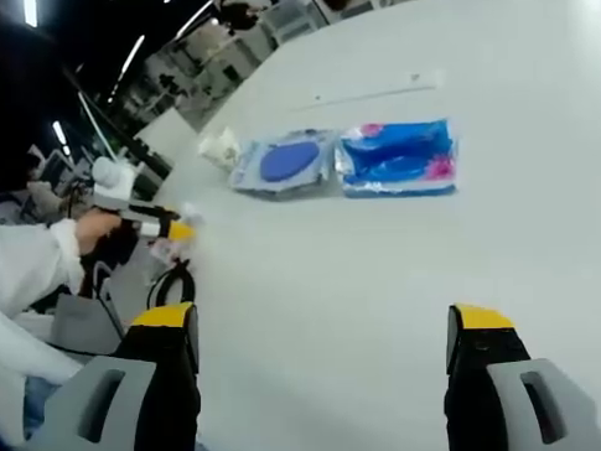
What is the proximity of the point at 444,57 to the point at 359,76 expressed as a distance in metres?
0.170

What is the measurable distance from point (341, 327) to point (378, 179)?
16.1 cm

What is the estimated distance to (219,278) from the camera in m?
0.345

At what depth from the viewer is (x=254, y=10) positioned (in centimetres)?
257.3

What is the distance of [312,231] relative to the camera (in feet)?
0.980

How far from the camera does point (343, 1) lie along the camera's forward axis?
1726 millimetres

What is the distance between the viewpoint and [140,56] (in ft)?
12.245

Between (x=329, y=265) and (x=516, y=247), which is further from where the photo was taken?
(x=329, y=265)

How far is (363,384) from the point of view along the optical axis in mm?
180

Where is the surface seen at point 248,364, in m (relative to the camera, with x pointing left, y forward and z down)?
(0.056, 0.247, 0.150)

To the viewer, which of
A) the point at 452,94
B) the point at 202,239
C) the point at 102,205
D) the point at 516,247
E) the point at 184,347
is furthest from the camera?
the point at 202,239

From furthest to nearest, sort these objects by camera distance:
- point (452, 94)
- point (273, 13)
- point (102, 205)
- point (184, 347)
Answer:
point (273, 13) → point (102, 205) → point (452, 94) → point (184, 347)

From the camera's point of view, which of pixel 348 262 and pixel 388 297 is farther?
pixel 348 262

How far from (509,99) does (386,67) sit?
256 millimetres

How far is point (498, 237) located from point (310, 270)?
0.186 metres

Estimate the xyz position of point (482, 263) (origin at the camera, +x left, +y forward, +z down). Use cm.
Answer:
(-14.6, 17.4, 3.6)

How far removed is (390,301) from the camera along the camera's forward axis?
0.207 meters

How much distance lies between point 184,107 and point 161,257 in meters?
4.971

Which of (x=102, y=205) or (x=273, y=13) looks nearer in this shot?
(x=102, y=205)

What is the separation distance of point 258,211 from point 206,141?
190mm

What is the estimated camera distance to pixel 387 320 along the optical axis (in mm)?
200

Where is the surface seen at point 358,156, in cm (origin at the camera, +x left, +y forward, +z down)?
(-6.7, 28.8, -7.8)

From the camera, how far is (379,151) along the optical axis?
0.271 meters
